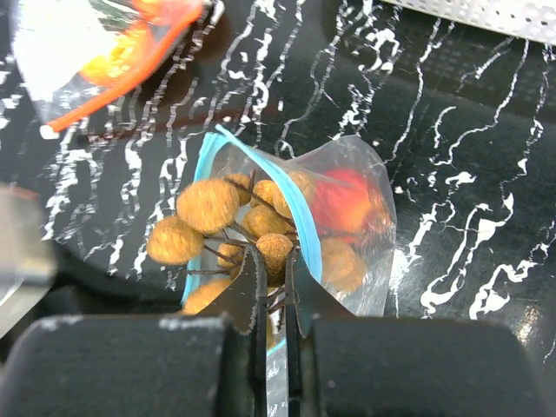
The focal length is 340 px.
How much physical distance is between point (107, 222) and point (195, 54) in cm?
21.6

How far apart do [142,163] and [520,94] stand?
37.9cm

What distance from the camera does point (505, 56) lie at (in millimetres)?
293

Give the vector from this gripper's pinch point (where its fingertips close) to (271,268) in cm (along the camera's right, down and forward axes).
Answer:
(-0.2, 0.3, -1.7)

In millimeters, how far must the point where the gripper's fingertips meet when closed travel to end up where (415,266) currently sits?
200

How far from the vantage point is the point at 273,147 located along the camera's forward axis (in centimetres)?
34.5

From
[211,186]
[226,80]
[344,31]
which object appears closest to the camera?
[211,186]

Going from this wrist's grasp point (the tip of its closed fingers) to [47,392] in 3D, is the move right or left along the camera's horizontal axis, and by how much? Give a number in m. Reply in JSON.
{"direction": "left", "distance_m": 0.019}

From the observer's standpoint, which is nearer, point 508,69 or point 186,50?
point 508,69

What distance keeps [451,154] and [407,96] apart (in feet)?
0.22

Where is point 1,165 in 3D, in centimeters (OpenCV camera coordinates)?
(-36.7, -6.1, 44.1)

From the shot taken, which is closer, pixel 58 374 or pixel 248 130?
pixel 58 374

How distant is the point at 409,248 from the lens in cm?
30.7

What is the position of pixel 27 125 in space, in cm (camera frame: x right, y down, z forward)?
(-32.7, -11.1, 43.2)

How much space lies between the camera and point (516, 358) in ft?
0.10

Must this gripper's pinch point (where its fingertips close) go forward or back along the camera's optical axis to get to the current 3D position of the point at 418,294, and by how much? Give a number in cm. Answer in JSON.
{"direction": "forward", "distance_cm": 15.4}

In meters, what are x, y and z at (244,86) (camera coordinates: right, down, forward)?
(-0.039, -0.132, 0.356)

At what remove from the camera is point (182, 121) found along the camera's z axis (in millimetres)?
373

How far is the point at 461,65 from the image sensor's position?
30.2 centimetres

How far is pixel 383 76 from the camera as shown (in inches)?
12.56

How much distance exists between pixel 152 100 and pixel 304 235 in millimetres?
321

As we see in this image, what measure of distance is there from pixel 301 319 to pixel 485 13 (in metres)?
0.34

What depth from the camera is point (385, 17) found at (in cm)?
32.1

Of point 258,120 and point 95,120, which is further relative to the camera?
point 95,120

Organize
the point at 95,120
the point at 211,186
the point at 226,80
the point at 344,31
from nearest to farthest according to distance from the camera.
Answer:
the point at 211,186
the point at 344,31
the point at 226,80
the point at 95,120

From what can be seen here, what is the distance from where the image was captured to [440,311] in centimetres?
29.8

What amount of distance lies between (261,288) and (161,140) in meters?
0.32
